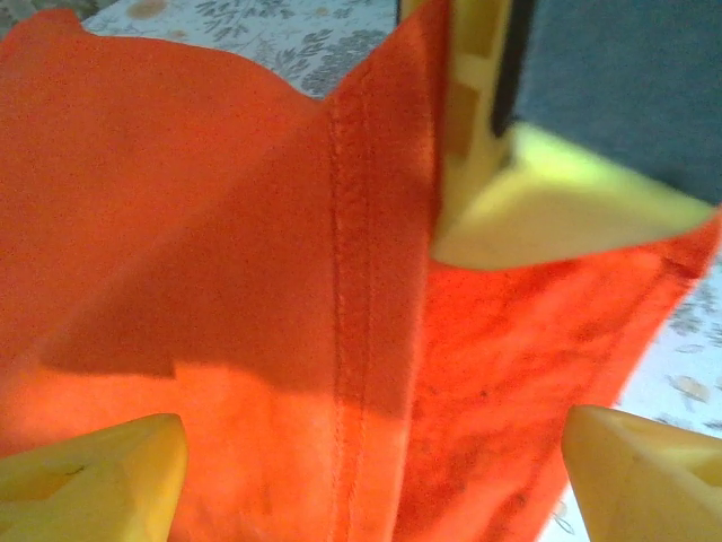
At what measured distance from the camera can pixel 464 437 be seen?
216 mm

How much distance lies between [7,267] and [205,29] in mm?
296

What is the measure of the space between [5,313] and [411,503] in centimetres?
23.2

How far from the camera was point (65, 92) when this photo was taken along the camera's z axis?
0.325 m

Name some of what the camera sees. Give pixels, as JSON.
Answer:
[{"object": "t-shirt", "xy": [227, 226]}]

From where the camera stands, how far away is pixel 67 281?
24.1 cm

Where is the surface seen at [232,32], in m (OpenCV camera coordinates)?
(-0.127, -0.230, 0.419)

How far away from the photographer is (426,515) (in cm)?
20.0

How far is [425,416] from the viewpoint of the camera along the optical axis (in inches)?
8.76

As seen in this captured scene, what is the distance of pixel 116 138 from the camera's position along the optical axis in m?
0.300

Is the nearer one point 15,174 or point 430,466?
point 430,466

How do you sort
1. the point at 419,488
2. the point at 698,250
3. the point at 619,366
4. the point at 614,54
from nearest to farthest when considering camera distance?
1. the point at 614,54
2. the point at 419,488
3. the point at 619,366
4. the point at 698,250

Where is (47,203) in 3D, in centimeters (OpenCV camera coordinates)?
(-19.8, -4.2, 27.2)

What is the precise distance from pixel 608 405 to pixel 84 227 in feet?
1.018

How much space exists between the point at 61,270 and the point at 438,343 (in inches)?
8.48

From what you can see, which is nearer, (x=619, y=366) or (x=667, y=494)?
(x=667, y=494)

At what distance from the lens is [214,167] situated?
0.285m

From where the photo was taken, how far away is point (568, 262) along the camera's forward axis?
10.29 inches
